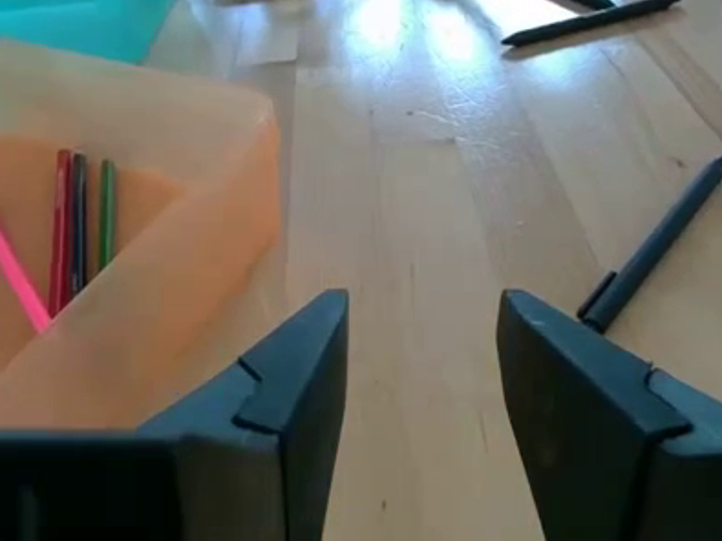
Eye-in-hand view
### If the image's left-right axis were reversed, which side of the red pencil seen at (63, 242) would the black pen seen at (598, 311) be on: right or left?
Left.

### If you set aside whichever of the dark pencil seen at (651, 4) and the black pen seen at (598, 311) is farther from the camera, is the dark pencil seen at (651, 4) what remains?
No.

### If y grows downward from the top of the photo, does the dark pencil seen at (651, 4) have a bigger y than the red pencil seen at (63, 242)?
No.

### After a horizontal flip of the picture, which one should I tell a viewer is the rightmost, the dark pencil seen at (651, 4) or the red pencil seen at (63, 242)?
The red pencil.

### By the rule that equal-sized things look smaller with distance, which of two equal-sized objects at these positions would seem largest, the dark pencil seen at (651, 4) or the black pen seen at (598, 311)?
The black pen.

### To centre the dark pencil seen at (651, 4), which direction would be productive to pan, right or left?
Right.

